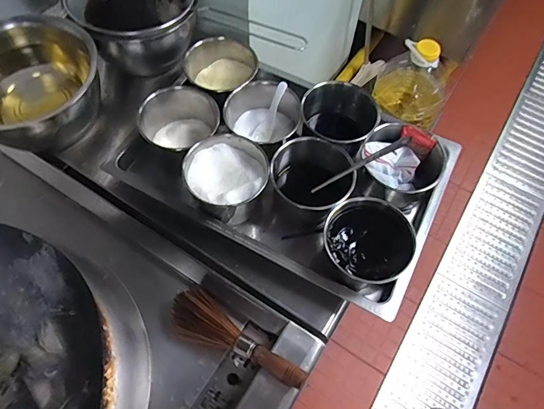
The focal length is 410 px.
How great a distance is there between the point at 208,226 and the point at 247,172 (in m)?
0.12

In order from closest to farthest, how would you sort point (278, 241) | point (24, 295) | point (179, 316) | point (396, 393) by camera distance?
point (24, 295) < point (179, 316) < point (278, 241) < point (396, 393)

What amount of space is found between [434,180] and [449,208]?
1.05m

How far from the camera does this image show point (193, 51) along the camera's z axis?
31.81 inches

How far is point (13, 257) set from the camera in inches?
24.56

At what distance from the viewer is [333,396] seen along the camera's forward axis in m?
1.39

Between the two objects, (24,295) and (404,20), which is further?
(404,20)

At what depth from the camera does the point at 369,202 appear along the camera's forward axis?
2.418 feet

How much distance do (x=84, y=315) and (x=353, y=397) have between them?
1083 millimetres

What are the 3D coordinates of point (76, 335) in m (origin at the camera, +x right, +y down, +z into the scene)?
(-0.291, 0.195, 0.605)

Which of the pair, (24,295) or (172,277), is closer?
(24,295)

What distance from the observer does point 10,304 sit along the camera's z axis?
61.3cm

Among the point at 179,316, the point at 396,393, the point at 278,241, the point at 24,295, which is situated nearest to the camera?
the point at 24,295

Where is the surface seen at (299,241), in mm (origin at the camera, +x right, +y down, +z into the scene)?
(55, 74, 823)

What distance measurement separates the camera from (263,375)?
2.226 ft

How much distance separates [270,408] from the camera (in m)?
0.66

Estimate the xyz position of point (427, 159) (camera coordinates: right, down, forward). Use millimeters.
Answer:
(309, -90, 808)

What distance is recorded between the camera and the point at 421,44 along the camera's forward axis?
1323mm

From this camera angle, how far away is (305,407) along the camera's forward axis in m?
1.35

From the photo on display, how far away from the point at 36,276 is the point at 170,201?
251 mm

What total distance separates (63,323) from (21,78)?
521 mm

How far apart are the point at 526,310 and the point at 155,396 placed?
67.90 inches

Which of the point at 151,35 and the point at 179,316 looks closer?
the point at 179,316
